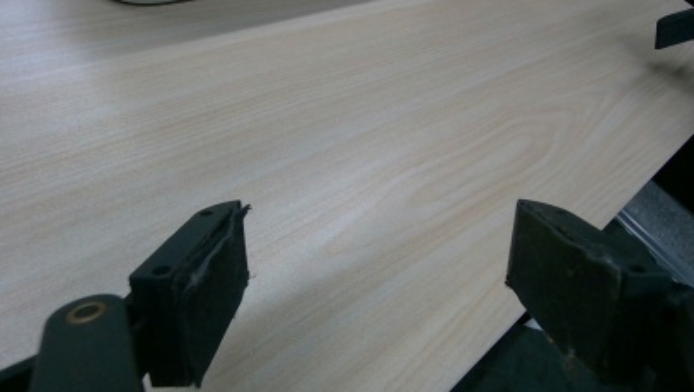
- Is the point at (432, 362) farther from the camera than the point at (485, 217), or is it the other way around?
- the point at (485, 217)
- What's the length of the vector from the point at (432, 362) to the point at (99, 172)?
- 5.7 inches
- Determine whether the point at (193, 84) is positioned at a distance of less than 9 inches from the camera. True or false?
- true
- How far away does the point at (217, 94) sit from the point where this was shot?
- 7.0 inches
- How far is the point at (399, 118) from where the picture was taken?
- 8.0 inches
